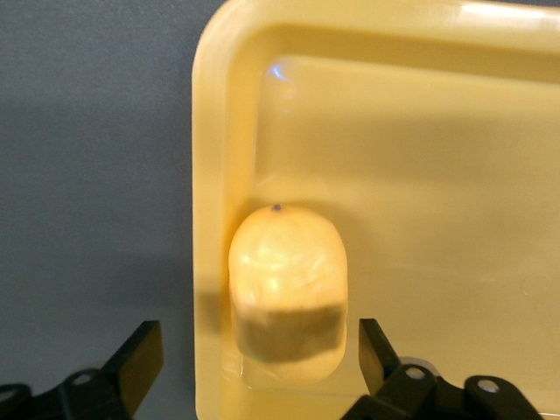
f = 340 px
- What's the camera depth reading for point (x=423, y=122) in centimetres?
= 16.3
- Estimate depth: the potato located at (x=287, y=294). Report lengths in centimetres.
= 14.8
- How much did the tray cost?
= The photo doesn't show the tray's price, so I can't tell.
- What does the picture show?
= A smooth, rounded yellow object sits in a yellow tray on a dark grey surface, with two black gripper fingers at the bottom edge.
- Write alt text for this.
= A rounded yellow object in a yellow tray, seen between two black gripper fingers.
